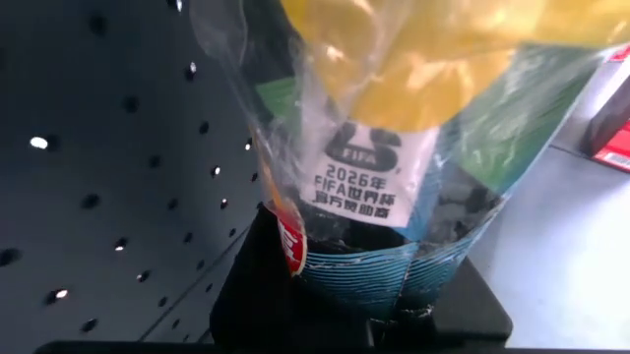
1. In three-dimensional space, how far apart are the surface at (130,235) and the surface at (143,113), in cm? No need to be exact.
~5 centimetres
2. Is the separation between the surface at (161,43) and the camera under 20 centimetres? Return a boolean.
true
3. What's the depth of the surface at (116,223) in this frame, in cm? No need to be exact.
~11 centimetres
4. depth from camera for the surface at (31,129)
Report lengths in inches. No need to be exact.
~3 inches
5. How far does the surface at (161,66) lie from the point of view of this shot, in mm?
~101 millimetres
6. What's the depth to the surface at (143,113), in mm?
~103 millimetres
